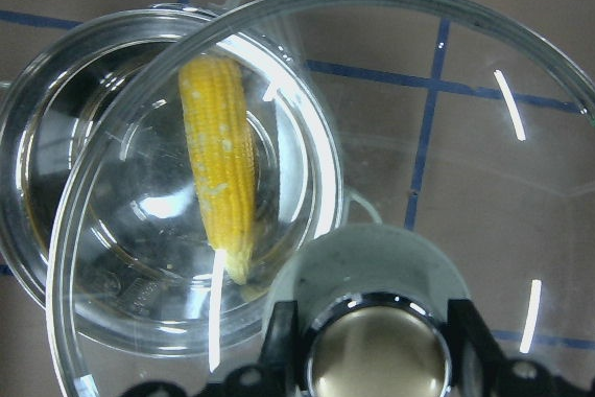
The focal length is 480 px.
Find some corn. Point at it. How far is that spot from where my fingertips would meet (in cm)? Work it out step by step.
Where the fingertips would meet: pixel (373, 329), depth ≈ 16.0 cm
Corn: pixel (219, 138), depth ≈ 33.3 cm
Forward = object depth − fingertip depth = 33.3 − 16.0 = 17.3 cm
Right of the fingertips ≈ -9.4 cm
Down from the fingertips ≈ -6.7 cm
Total distance = √(forward² + right² + down²) = √(17.3² + (-9.4)² + (-6.7)²) = 20.8 cm
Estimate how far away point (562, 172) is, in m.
0.460
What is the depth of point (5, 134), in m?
0.315
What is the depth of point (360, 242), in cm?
15.4
